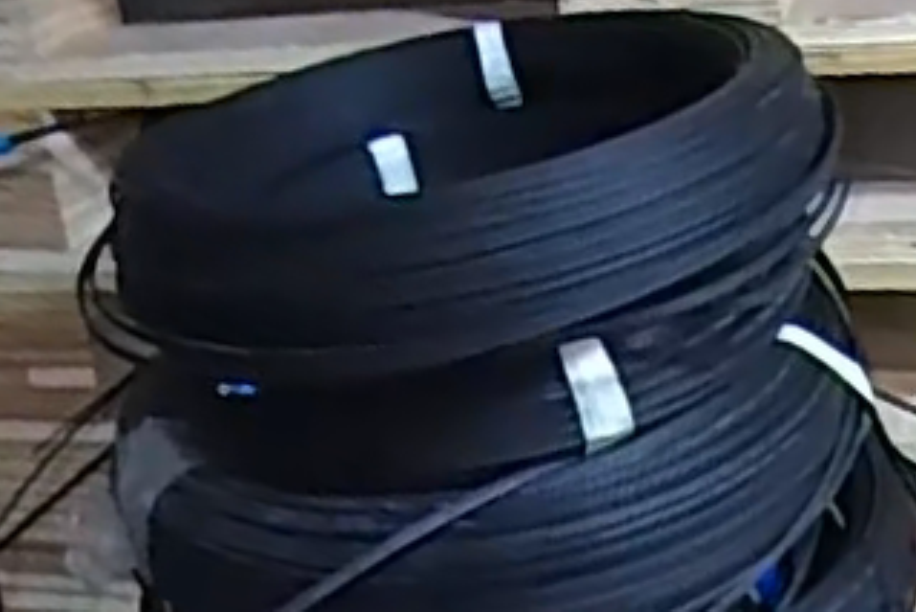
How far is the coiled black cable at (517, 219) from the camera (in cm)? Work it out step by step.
Endpoints: (118, 288), (824, 95)
True size ≈ 32.8 cm
Size in the image = √((824 - 118)² + (288 - 95)²) = 732 px
Focal length ≈ 1650 px
Depth = focal length · true size / size in the image = 1650 · 32.8 / 732 = 73.9 cm
